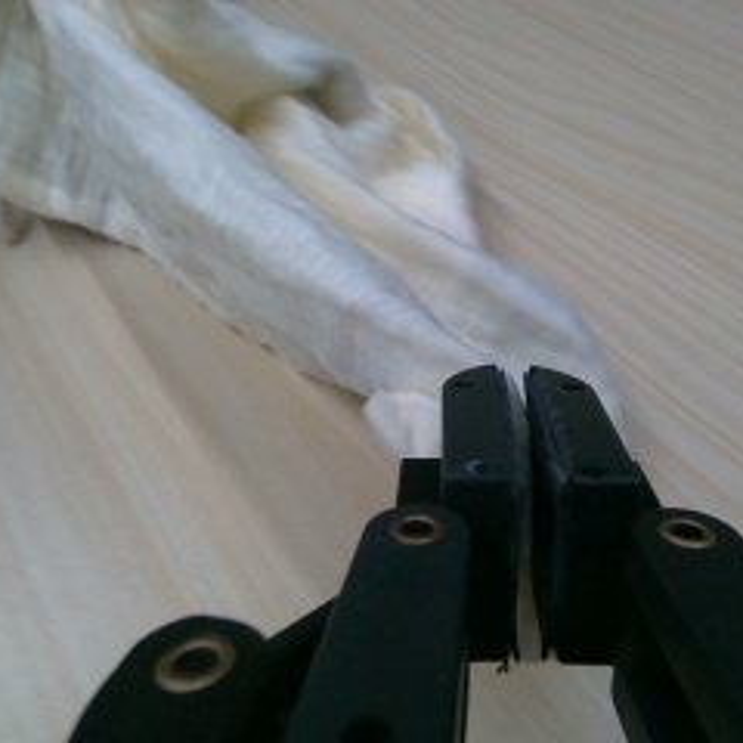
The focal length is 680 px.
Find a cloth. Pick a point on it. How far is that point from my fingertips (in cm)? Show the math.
Where the fingertips would meet: pixel (498, 410), depth ~ 11.2 cm
Cloth: pixel (159, 122), depth ~ 19.7 cm
Forward = object depth - fingertip depth = 19.7 - 11.2 = 8.5 cm
Right of the fingertips ~ -9.3 cm
Down from the fingertips ~ -8.0 cm
Distance = sqrt(forward**2 + right**2 + down**2) = sqrt(8.5**2 + (-9.3)**2 + (-8.0)**2) = 14.9 cm
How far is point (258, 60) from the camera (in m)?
0.220
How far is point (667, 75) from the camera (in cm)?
30.4
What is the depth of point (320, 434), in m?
0.192
